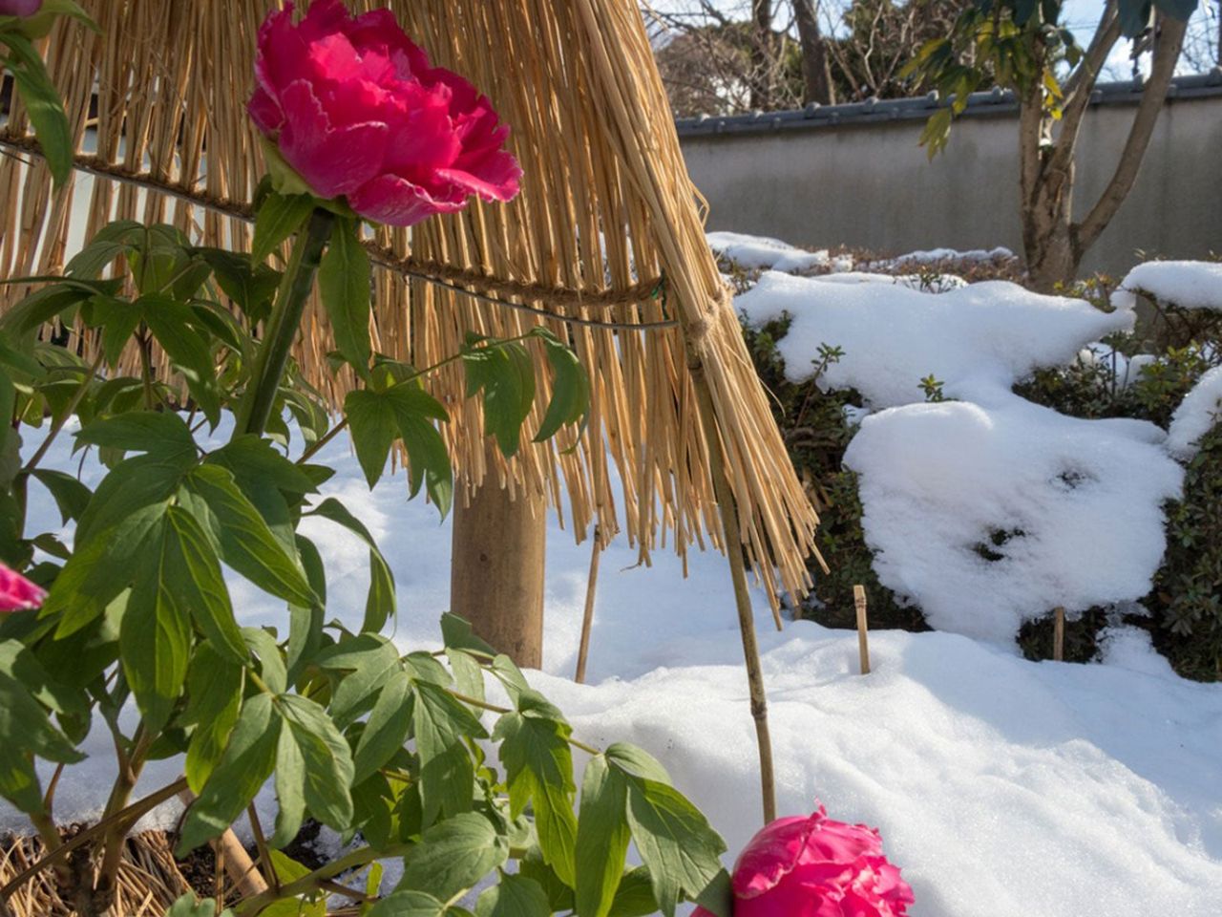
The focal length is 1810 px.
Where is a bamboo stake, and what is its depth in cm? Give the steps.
Position in the image: (740, 584)
Opposite edges: (692, 352), (772, 818)
Size in pixels = sqrt((772 - 692)**2 + (818 - 352)**2) = 473 px
Real size ~ 50.4 cm
Distance from the camera = focal length * real size / size in pixels = 1810 * 50.4 / 473 = 192.9 cm
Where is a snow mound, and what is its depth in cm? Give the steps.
Position in the image: (923, 334)
Opposite edges: (736, 305), (1128, 327)
Size in pixels = sqrt((1128 - 736)**2 + (327 - 305)**2) = 393 px
Real size ~ 80.3 cm
Distance from the camera = focal length * real size / size in pixels = 1810 * 80.3 / 393 = 369.8 cm
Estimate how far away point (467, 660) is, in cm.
186.0
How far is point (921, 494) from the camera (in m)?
3.423
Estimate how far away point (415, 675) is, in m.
1.803
